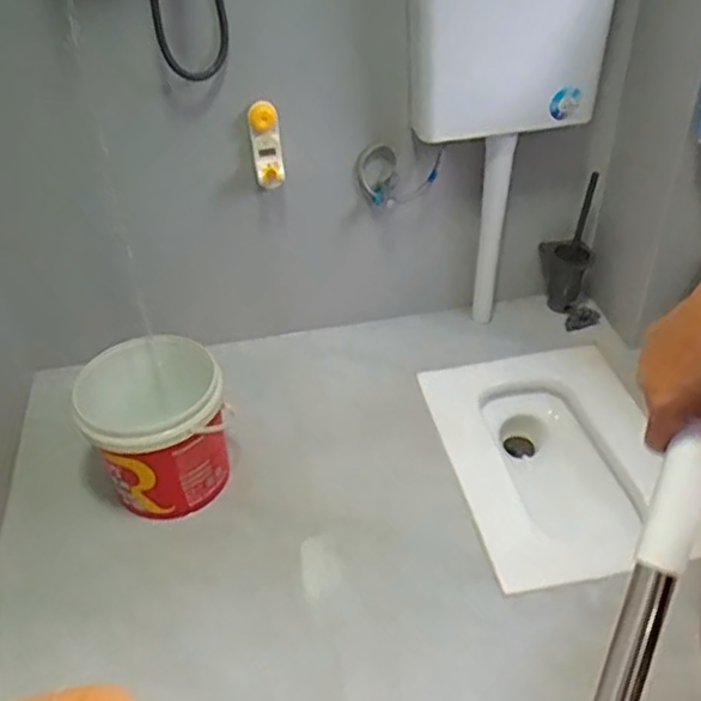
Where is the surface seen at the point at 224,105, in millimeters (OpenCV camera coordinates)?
(-251, -488, 1452)

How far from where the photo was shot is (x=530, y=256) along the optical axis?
1874 mm

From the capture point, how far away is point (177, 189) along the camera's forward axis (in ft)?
4.632

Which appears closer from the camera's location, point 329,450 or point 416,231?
point 329,450

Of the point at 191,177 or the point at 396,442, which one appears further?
the point at 396,442

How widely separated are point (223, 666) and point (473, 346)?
957 millimetres

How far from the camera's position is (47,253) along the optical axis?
4.290 feet

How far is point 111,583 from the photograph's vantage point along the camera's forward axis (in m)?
1.375

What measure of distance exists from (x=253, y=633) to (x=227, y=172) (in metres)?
0.911

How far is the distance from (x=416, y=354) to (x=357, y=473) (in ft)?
1.180

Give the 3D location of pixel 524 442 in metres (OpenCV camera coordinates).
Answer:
(0.439, 0.231, 1.836)

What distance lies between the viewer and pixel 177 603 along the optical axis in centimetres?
136.1

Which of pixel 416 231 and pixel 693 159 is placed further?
pixel 416 231

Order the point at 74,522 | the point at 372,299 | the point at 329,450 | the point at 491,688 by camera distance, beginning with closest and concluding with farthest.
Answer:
the point at 491,688
the point at 74,522
the point at 329,450
the point at 372,299

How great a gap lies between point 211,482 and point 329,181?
2.506ft

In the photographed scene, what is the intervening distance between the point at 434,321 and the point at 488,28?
2.486 feet

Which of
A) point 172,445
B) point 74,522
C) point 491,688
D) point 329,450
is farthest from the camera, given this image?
point 329,450

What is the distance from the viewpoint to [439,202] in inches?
62.56

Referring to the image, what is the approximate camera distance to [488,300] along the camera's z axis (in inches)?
73.52

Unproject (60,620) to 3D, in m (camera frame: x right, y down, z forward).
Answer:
(-0.529, 0.492, 1.328)

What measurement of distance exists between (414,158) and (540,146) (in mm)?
277

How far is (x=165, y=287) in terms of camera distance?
1.529 m

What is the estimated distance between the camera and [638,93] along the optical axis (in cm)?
160.9
